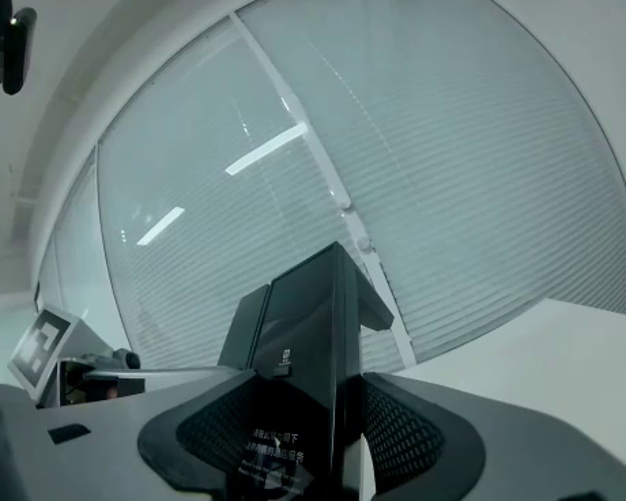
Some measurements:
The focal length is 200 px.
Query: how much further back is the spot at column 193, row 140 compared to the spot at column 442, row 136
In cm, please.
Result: 17.3 cm
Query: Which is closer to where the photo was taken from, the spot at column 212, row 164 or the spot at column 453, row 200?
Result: the spot at column 453, row 200
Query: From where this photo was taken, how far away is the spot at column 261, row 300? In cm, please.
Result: 14.9 cm
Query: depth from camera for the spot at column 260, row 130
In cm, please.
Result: 56.9 cm
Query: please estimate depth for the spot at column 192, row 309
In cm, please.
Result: 59.7 cm
